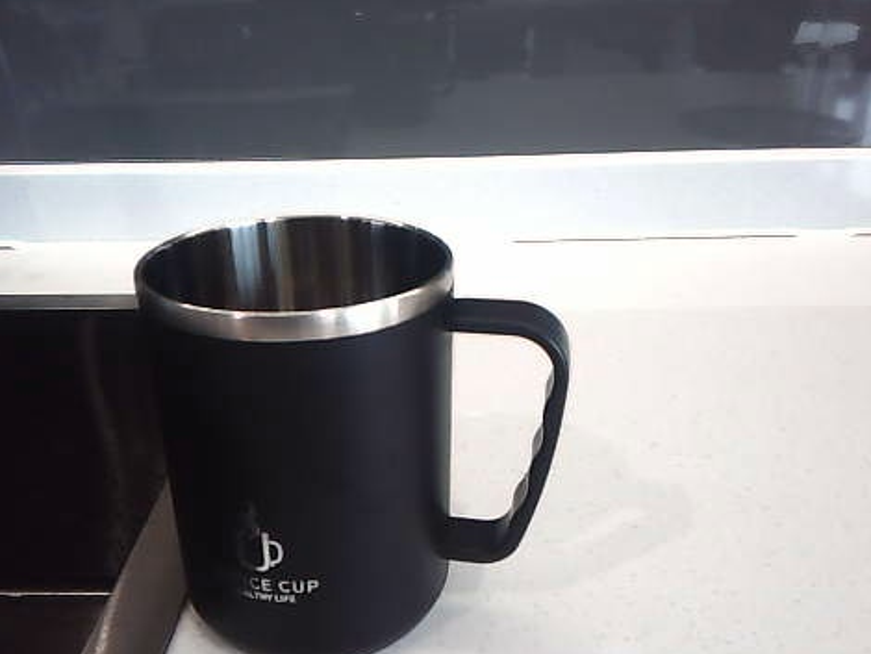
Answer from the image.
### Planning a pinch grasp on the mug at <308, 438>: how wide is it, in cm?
around 10.7 cm

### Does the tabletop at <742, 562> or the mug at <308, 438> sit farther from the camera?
the tabletop

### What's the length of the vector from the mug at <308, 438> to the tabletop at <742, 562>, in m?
around 0.162 m

